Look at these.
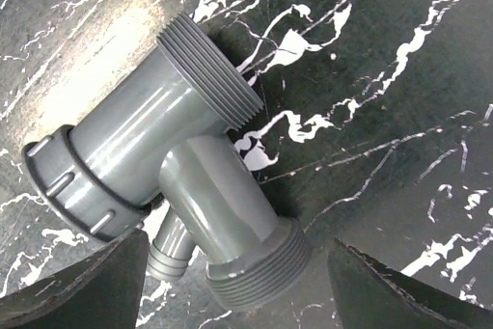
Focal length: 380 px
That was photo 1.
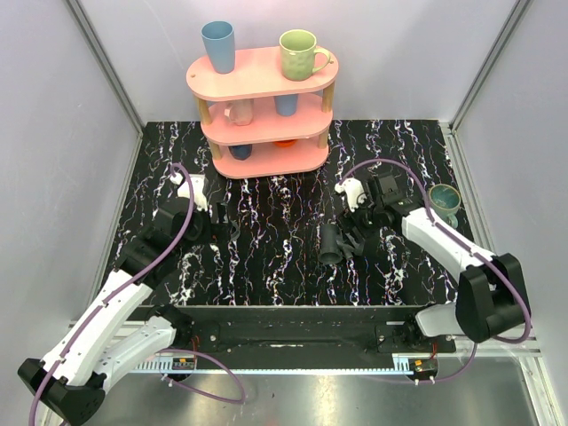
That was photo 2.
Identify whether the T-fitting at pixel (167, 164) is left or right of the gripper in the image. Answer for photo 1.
left
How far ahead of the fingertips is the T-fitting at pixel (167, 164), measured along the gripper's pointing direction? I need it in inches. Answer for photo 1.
roughly 1.5 inches
